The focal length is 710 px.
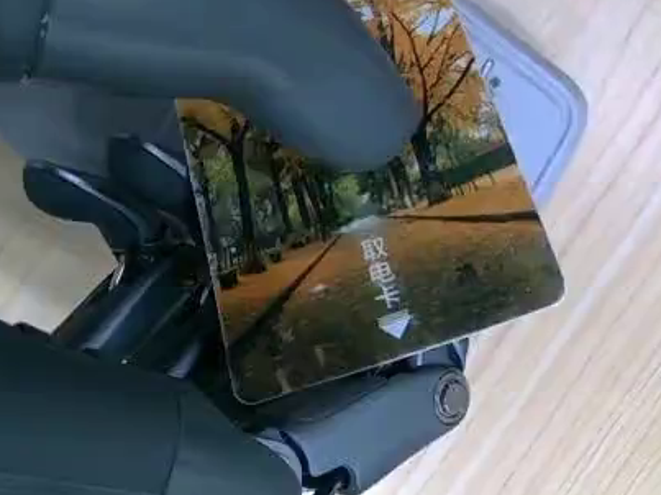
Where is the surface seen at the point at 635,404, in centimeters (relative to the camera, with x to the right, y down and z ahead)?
(9.7, 5.0, 21.7)

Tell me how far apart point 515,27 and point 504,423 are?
0.375 feet

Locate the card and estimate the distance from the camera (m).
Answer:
(407, 258), 0.121 m

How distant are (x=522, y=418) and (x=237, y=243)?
0.409 ft

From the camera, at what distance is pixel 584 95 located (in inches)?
7.55

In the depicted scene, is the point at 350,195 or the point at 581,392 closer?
the point at 350,195

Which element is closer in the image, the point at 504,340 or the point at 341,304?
the point at 341,304

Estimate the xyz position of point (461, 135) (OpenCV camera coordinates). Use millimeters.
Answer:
(23, -20, 124)

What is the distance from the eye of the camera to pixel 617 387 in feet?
0.704

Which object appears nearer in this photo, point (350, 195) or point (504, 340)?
point (350, 195)

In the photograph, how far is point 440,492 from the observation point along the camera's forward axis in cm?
21.0

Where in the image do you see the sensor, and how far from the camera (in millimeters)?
(524, 87), 182 millimeters

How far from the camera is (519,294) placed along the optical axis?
119 millimetres

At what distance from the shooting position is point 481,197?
12.2 centimetres

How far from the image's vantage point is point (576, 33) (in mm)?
187

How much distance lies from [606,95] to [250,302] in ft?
0.415

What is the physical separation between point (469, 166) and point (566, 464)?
0.441 ft

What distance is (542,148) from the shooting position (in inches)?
7.32

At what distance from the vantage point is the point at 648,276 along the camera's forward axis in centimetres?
20.8
